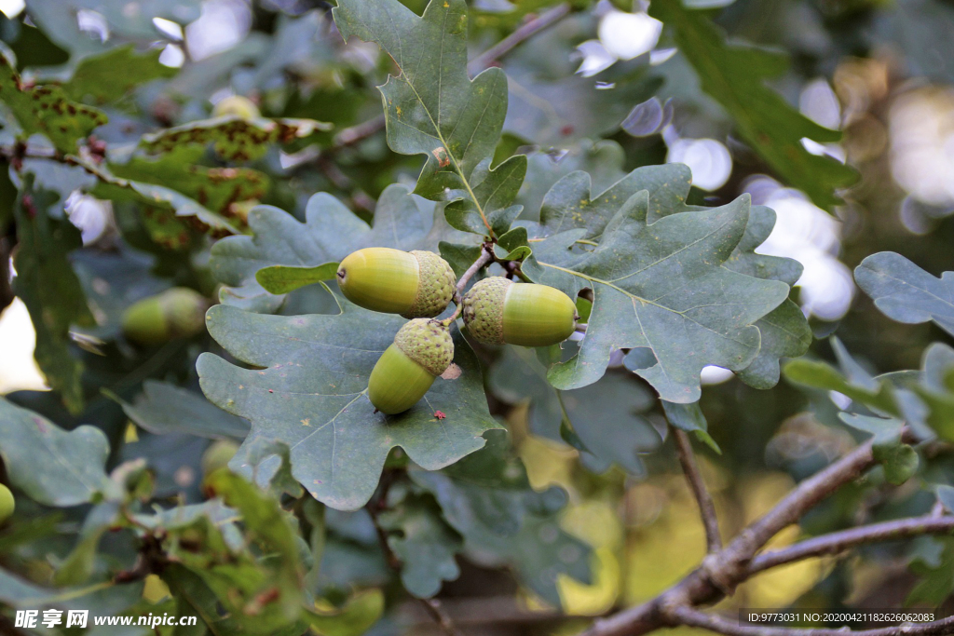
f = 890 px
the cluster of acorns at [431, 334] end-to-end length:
5.1 centimeters.
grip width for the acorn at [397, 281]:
1.4 centimeters.
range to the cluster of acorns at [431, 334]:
19.4 centimeters.
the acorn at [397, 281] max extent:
2.6 centimeters.
